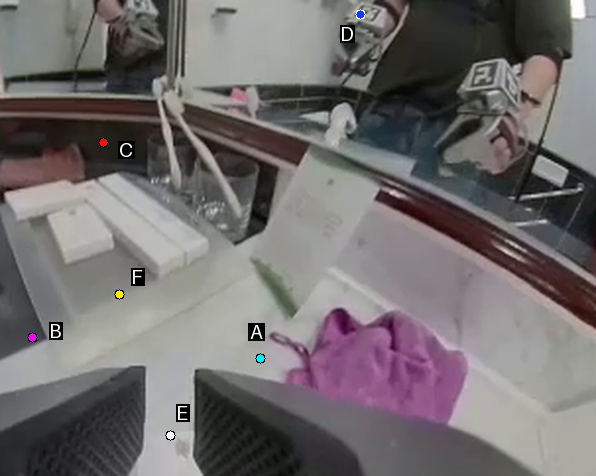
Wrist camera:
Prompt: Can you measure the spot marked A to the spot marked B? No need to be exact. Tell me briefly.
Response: Best guess: 8 inches.

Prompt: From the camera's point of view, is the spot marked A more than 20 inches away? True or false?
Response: false

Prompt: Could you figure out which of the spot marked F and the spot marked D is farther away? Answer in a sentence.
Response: The spot marked D is further.

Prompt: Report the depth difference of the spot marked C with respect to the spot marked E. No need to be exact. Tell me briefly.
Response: Around 11 inches deeper.

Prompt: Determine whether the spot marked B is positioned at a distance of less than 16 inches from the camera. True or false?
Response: true

